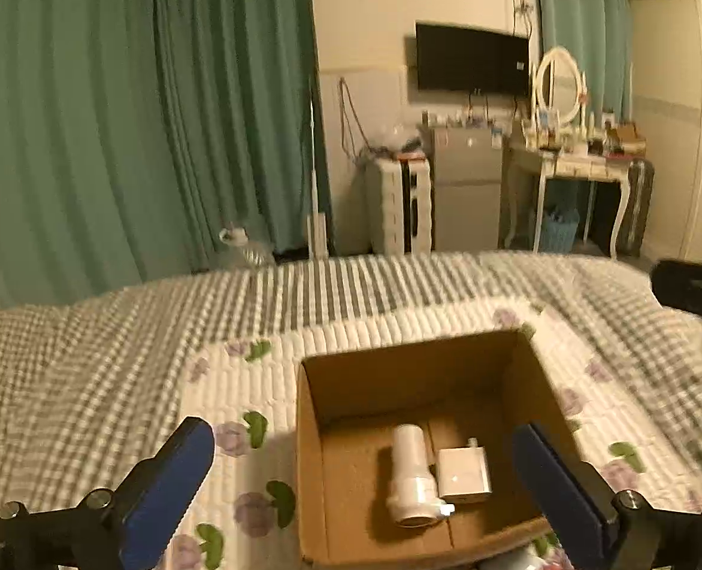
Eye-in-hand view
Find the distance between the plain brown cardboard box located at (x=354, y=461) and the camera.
About 347 mm.
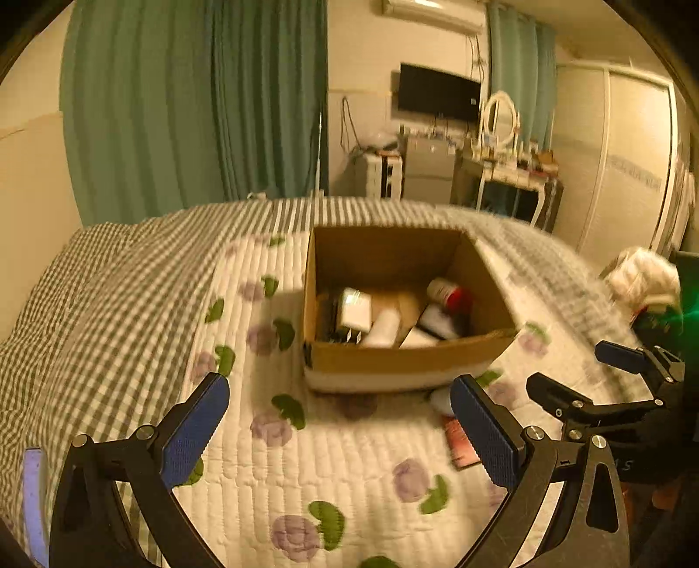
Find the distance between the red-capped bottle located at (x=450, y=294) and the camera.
About 331 mm.
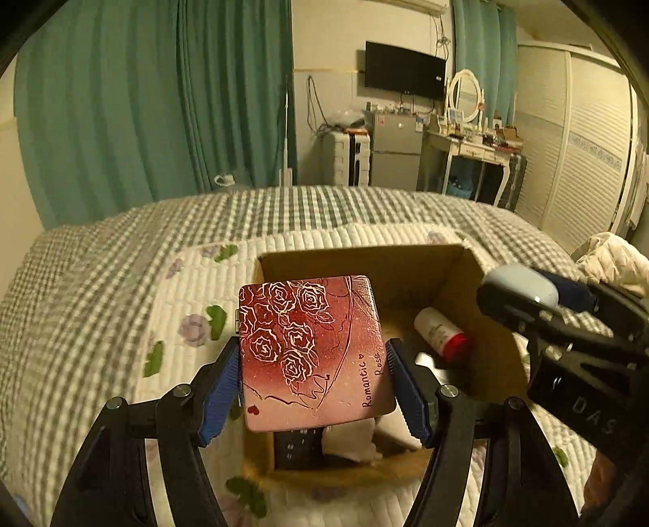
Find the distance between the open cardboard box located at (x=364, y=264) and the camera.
About 237 mm.
